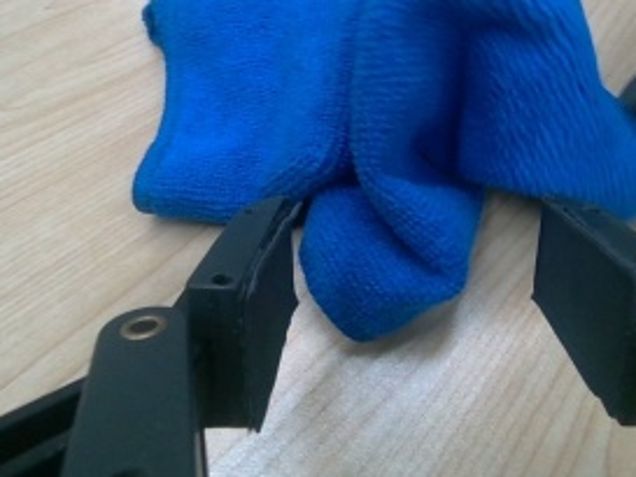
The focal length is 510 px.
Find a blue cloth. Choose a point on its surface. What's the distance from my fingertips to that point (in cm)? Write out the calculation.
Where the fingertips would meet: pixel (407, 238), depth ~ 11.4 cm
Blue cloth: pixel (385, 87), depth ~ 12.1 cm
Ahead = object depth - fingertip depth = 12.1 - 11.4 = 0.7 cm
Right of the fingertips ~ -0.4 cm
Down from the fingertips ~ -3.6 cm
Distance = sqrt(ahead**2 + right**2 + down**2) = sqrt(0.7**2 + (-0.4)**2 + (-3.6)**2) = 3.7 cm
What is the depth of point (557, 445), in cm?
12.3
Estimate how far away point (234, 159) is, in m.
0.154
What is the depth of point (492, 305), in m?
0.143
